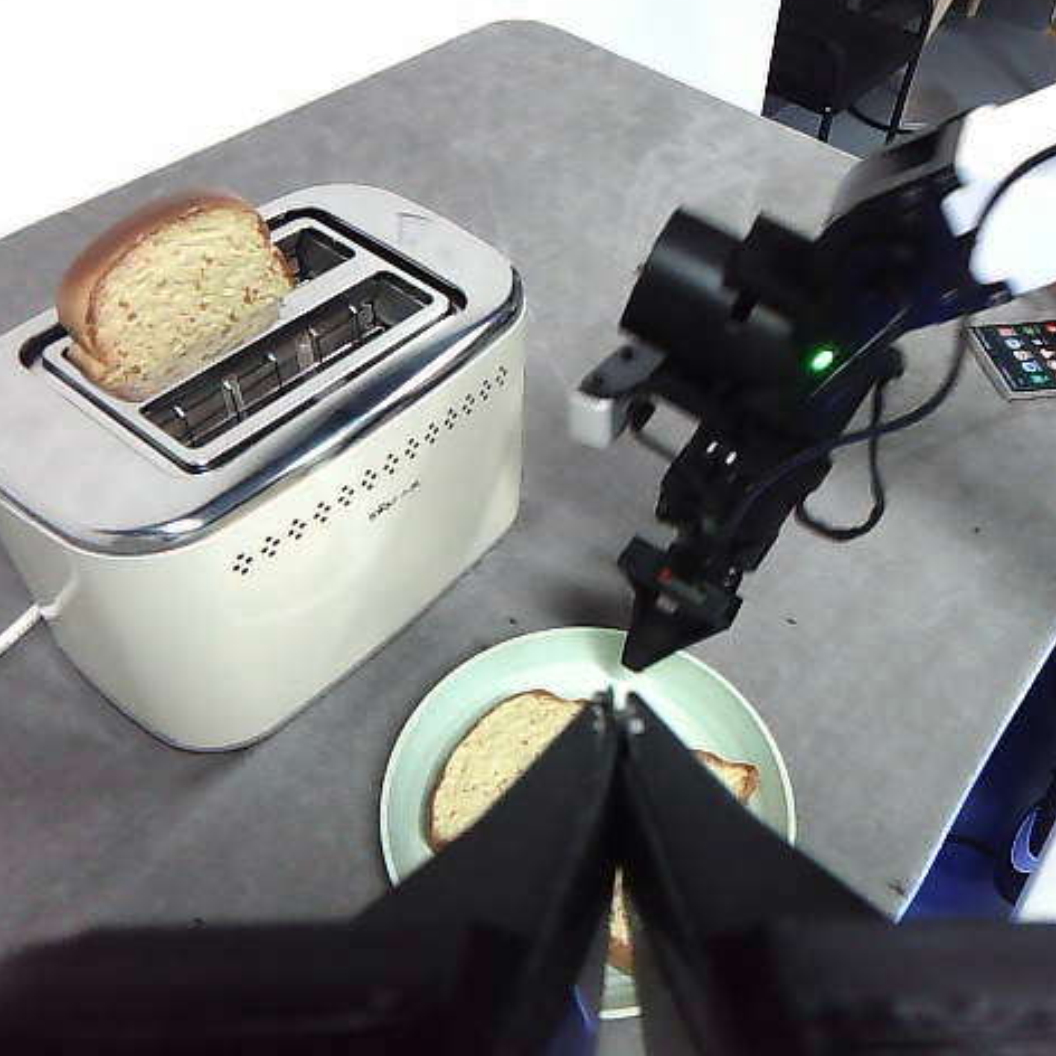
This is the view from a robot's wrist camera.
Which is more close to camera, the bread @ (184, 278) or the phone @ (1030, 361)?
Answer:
the bread
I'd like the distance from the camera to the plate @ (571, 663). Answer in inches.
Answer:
approximately 22.1 in
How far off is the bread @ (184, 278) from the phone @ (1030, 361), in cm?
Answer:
approximately 60.5 cm
